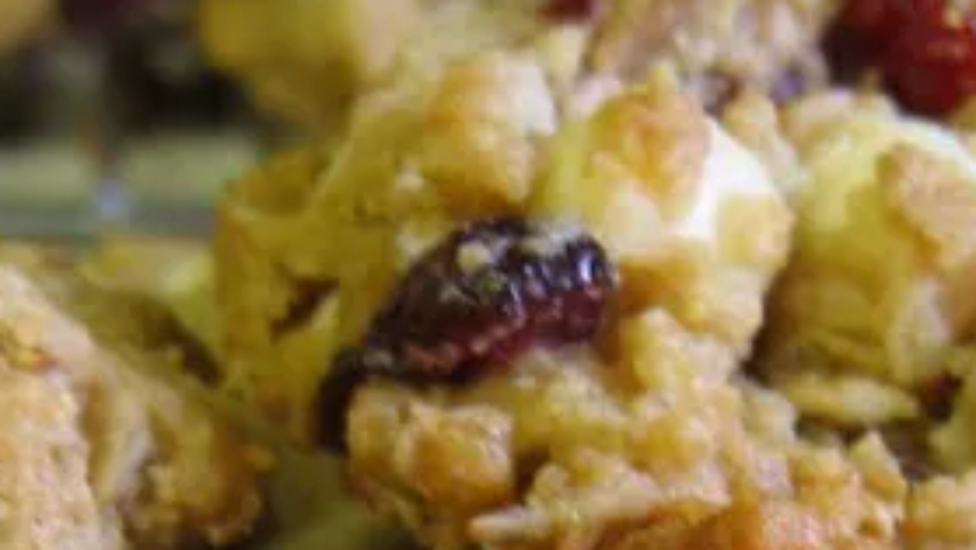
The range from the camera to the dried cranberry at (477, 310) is 17.1cm.
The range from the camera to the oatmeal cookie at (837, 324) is 18.0cm.
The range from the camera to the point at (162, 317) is 18.9cm.
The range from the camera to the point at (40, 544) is 17.0cm.
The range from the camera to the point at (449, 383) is 17.3cm.
